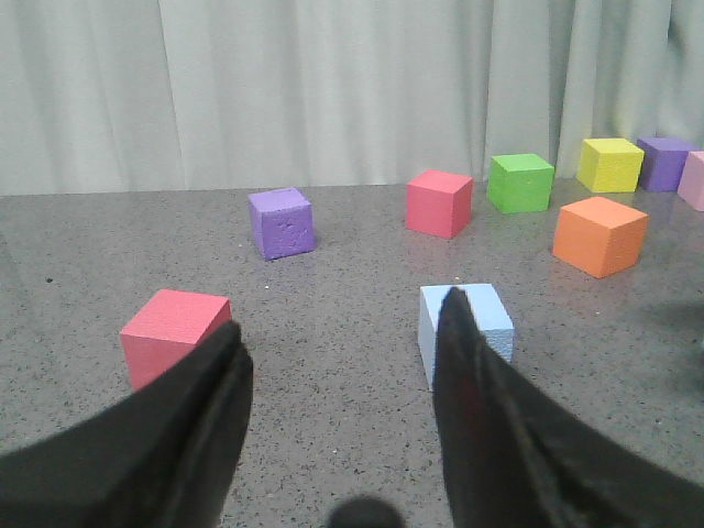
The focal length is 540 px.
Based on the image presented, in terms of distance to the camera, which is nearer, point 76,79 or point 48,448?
point 48,448

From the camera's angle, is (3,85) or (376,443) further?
(3,85)

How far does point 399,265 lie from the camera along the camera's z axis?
59.7 centimetres

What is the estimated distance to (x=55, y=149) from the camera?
2.558ft

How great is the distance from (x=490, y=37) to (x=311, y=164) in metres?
0.300

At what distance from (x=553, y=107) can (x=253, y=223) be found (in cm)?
46.0

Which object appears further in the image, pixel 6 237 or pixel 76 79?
pixel 76 79

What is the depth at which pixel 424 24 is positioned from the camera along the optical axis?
2.345 feet

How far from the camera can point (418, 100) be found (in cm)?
75.6

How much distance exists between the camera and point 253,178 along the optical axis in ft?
2.633

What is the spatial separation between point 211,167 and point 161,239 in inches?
6.55

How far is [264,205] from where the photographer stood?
600 mm

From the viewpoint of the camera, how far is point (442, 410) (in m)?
0.116

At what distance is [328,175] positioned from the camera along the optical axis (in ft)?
2.642

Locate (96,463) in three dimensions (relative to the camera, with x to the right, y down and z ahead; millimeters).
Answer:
(-31, 27, 66)

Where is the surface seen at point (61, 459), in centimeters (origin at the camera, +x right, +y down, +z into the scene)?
(-3.5, 2.7, 6.6)

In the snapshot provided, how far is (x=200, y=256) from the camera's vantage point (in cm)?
62.4

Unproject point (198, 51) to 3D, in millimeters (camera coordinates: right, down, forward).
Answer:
(-205, -251, 722)

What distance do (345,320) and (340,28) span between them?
1.357ft

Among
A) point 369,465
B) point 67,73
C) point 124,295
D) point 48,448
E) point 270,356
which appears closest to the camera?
point 48,448

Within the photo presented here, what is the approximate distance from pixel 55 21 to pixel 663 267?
796 mm

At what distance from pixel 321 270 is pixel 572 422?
0.516 meters

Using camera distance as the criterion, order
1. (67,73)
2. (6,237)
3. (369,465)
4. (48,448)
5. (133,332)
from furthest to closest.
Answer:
(67,73), (6,237), (133,332), (369,465), (48,448)
